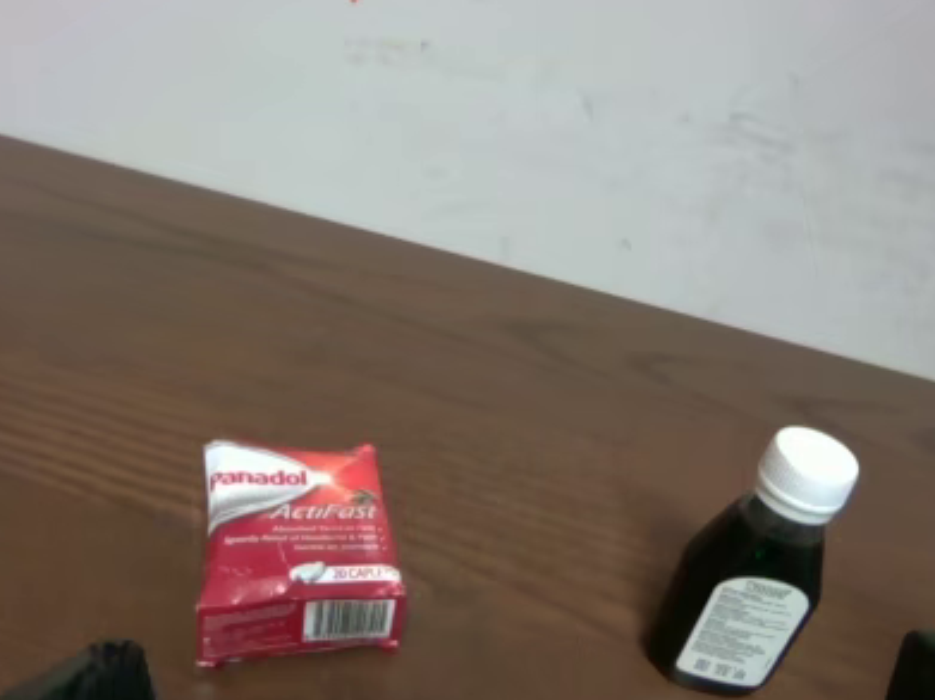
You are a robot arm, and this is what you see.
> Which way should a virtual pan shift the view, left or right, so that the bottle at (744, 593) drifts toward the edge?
left
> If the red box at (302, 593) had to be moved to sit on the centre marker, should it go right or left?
right
